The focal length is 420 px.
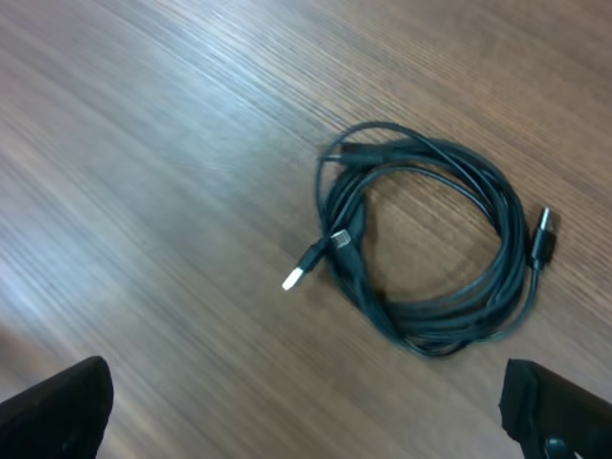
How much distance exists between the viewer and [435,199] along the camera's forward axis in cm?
24.4

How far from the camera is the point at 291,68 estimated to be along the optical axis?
26.6cm

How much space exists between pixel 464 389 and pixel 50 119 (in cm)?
33.0

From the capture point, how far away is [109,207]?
284mm

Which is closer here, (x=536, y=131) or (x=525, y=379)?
(x=525, y=379)

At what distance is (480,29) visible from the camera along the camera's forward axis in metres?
0.245

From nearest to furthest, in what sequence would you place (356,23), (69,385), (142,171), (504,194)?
1. (69,385)
2. (504,194)
3. (356,23)
4. (142,171)

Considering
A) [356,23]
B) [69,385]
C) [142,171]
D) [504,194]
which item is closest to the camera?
[69,385]

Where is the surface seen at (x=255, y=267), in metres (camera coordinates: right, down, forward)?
(-0.032, 0.024, 0.262)

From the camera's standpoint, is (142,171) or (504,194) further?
(142,171)

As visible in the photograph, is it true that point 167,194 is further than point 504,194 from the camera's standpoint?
Yes

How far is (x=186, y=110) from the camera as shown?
0.278m

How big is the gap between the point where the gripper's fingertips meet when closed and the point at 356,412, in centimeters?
16.9

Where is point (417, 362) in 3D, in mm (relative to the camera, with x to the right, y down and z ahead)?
(65, 78, 240)

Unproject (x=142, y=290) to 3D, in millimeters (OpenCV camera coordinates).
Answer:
(-109, 40, 276)

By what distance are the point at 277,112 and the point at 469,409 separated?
21.2cm

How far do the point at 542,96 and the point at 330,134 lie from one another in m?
0.125

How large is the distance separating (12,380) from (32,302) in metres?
0.056

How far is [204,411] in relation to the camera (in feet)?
0.861

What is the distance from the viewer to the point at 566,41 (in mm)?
236

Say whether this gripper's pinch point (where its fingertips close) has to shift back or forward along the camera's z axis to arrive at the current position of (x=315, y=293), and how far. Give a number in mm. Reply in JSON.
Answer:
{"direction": "forward", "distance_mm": 159}

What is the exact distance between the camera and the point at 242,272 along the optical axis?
0.263 meters

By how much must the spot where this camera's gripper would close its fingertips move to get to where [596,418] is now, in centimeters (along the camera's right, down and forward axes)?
(4.6, -0.3, -2.8)

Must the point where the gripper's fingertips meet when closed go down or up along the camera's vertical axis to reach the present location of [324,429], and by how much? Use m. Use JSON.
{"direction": "down", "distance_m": 0.085}

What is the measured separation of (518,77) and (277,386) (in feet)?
0.772

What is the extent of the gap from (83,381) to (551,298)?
23.3 cm

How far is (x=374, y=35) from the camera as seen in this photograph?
0.257 m
